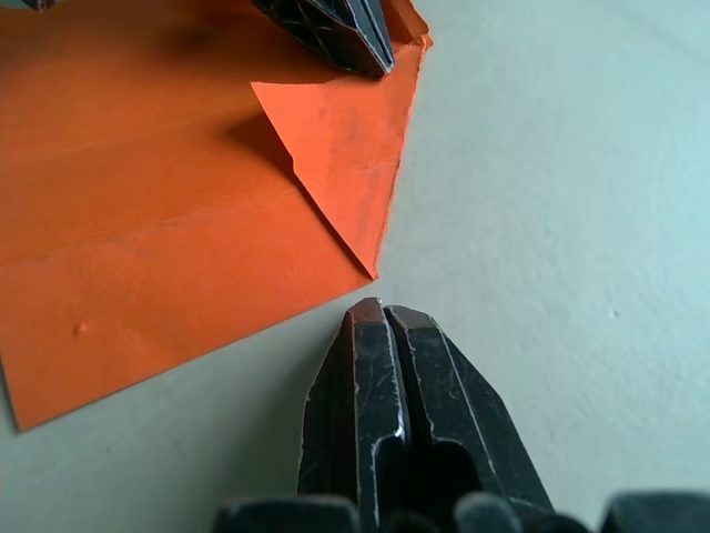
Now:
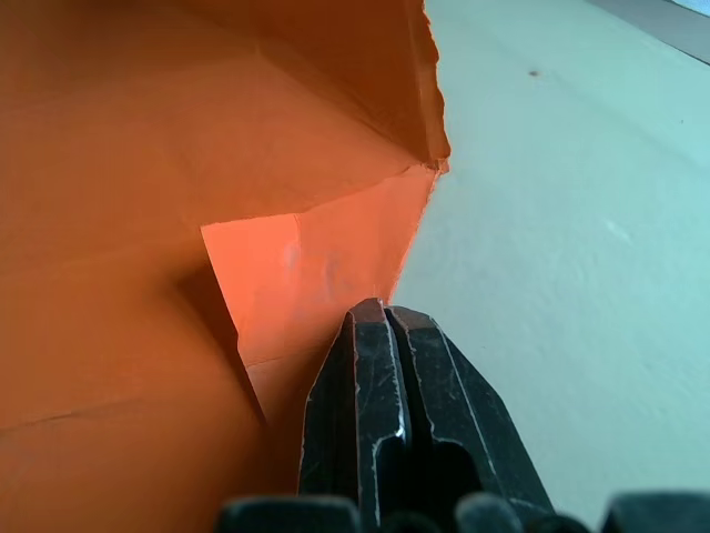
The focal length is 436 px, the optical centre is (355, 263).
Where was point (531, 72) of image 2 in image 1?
out of view
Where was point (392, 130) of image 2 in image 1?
out of view
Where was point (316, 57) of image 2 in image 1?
out of view
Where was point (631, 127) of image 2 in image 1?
out of view
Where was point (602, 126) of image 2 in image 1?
out of view
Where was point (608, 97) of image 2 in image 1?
out of view
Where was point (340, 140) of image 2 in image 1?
out of view
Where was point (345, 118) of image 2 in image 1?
out of view
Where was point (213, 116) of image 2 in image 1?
out of view
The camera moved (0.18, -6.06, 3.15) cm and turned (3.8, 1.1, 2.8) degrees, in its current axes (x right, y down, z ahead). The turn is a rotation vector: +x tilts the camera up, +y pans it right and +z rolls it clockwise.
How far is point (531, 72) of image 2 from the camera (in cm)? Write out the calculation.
Match in image 1: out of view, so can't triangulate
Depth by eye ≈ 16.8 cm
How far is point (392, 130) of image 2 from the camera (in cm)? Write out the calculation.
Match in image 1: out of view, so can't triangulate
Depth by eye ≈ 13.8 cm
